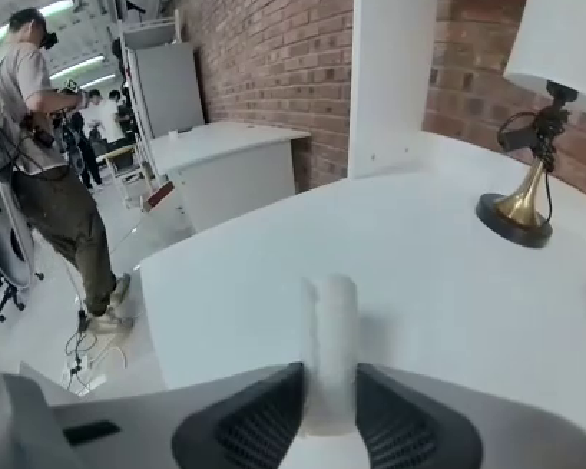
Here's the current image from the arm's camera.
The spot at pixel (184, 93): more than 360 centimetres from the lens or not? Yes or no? No
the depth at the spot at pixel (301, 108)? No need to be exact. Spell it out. Ninety centimetres
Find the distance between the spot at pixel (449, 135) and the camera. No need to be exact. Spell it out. Forty-four centimetres
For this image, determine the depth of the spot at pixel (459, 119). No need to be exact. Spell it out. Forty-one centimetres
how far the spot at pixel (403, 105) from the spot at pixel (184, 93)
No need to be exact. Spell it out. Two hundred twelve centimetres
